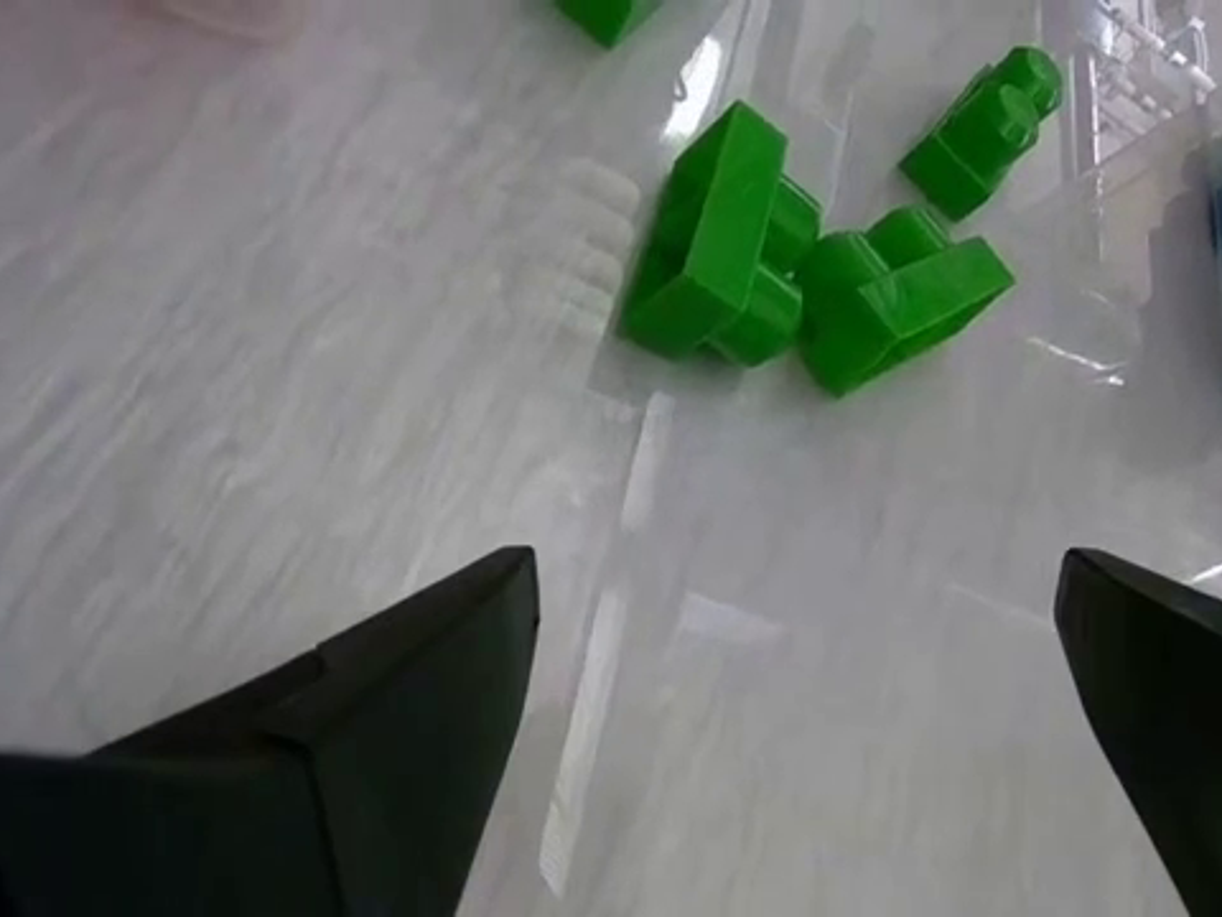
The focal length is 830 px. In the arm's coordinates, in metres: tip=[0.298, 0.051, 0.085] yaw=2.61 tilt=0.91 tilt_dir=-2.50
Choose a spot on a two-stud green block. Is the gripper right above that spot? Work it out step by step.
Two-stud green block: pixel (981, 138)
Going straight down, the gripper lands at: (584, 702)
Error right in the image ≈ 0.114 m
Error up in the image ≈ 0.191 m
Image right, in the arm's axes = (cos(yaw), sin(yaw)) = (cos(2.61), sin(2.61)) = (-0.862, 0.507)
Image up, in the arm's axes = (-sin(yaw), cos(yaw)) = (-0.507, -0.862)
Move = error right · image right + error up · image up = 0.114 · (-0.862, 0.507) + 0.191 · (-0.507, -0.862) = (-0.195, -0.107) m
Goal = tip + move = (0.298, 0.051) + (-0.195, -0.107) = (0.103, -0.056) m
Length of the move = √((-0.195)² + (-0.107)²) = 0.222 m
Lined up (within 0.02 m)? 0.222 ≥ 0.02, so no
